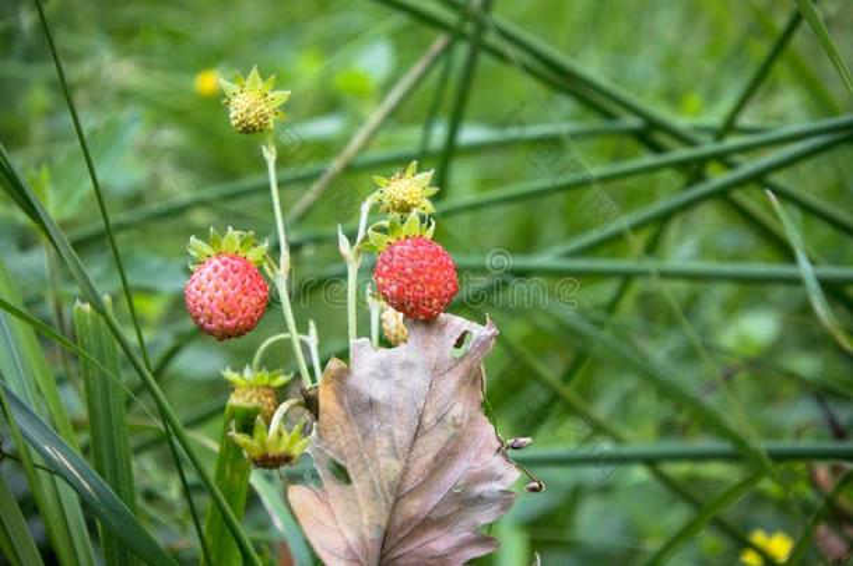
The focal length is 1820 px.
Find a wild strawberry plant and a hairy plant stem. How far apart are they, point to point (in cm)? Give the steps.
Wild strawberry plant: pixel (369, 404), depth ≈ 26.3 cm
Hairy plant stem: pixel (284, 266), depth ≈ 27.1 cm
Difference in the image plane ≈ 2.4 cm
Depth difference = 27.1 − 26.3 = 0.8 cm
Total distance = √(difference in the image plane² + depth difference²) = √(2.4² + 0.8²) = 2.5 cm
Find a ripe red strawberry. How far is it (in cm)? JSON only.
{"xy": [227, 285], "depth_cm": 26.3}
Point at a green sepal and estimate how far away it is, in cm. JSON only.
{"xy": [273, 443], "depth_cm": 25.8}
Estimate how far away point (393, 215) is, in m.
0.273
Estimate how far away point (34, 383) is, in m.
0.297
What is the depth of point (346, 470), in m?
0.263
